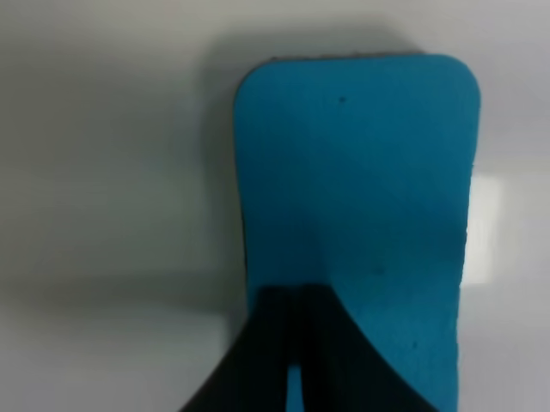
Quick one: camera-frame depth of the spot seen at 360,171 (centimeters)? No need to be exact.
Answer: 11
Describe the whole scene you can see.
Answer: A flat blue rectangular object with rounded corners lies on a pale, slightly shiny surface. My dark gripper reaches in from the bottom edge, out of focus, and covers part of the object. Soft shadows and a bright patch of light show on the surface around it.
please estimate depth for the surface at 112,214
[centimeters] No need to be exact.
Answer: 12
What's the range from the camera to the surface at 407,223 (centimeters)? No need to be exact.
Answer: 11
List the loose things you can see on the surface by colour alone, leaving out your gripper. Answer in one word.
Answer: Blue
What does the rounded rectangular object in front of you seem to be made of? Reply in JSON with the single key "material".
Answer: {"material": "possibly foam or plastic"}
